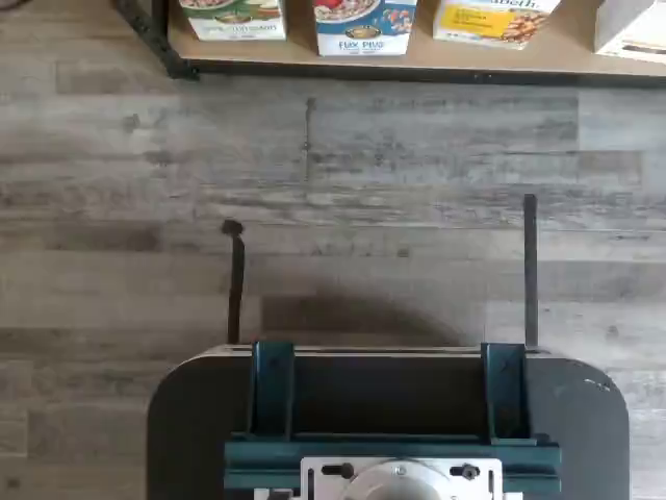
Looking through the camera, the shelf board near x=415, y=65 is about 91.3cm away.
The real-world distance between point x=174, y=189 and the shelf board near x=415, y=65 is approximately 41.7cm.
Point x=174, y=189 is at a depth of 99.4cm.
Going straight from point x=227, y=205 to point x=355, y=42 covers 31.9cm.
